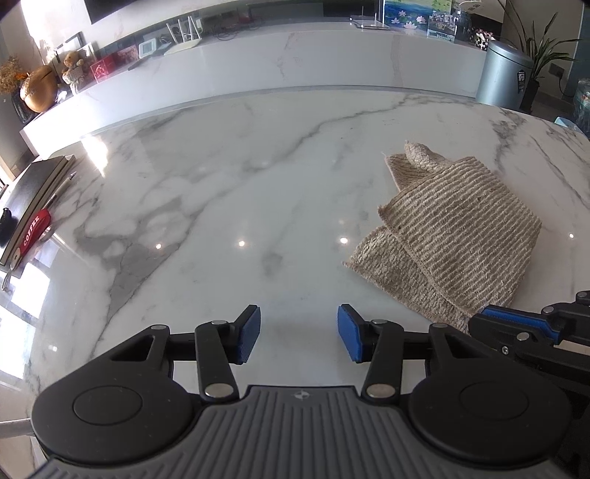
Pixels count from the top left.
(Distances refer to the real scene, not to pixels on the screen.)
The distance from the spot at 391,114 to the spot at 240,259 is 259 mm.
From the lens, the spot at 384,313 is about 170 mm away.
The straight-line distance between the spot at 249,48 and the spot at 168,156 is 1130 mm.
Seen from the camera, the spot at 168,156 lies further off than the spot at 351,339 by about 180 mm.
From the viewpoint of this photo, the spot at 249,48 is 1053 mm away.
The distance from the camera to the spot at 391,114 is 305 mm.
